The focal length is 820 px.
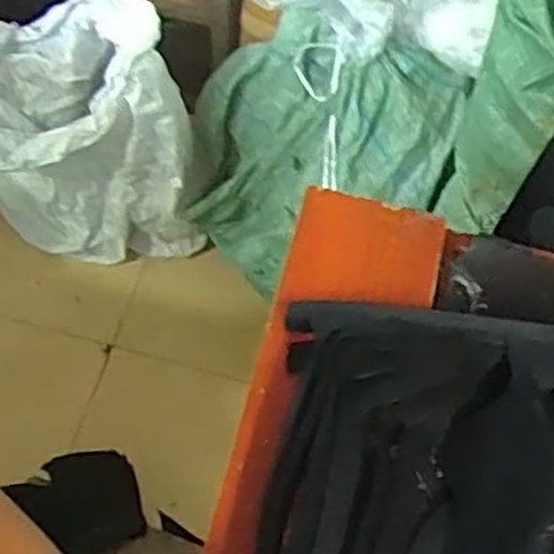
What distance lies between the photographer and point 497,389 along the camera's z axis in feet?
1.817

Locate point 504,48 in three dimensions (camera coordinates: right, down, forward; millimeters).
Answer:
(201, -201, 725)

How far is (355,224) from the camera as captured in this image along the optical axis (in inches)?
24.29

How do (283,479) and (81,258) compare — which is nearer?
(283,479)

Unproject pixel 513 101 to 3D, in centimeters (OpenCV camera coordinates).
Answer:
(20.8, -15.4, 72.4)

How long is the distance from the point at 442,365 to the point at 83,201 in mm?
1121

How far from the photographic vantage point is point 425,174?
4.202ft

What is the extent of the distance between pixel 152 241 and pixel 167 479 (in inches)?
18.14

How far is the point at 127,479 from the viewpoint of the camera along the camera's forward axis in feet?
4.480

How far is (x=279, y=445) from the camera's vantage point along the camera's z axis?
1.758ft

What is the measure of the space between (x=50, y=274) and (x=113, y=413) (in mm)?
302

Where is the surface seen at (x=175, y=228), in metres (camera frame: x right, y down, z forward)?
(-0.194, -0.094, 1.587)

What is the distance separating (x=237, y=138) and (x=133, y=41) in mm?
262

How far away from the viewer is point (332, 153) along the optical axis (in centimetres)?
129.1

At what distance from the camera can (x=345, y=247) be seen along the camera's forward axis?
60.5 centimetres

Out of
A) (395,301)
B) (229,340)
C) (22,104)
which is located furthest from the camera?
(229,340)

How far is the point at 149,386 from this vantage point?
5.161 feet

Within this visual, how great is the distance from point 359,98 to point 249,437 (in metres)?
0.816

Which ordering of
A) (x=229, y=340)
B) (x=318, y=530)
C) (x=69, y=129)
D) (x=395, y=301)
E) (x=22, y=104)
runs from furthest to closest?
(x=229, y=340) > (x=22, y=104) > (x=69, y=129) > (x=395, y=301) > (x=318, y=530)

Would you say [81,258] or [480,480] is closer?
[480,480]

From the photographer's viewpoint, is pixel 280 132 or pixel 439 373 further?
pixel 280 132

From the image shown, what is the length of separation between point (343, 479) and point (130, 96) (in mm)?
830

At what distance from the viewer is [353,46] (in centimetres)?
125.0
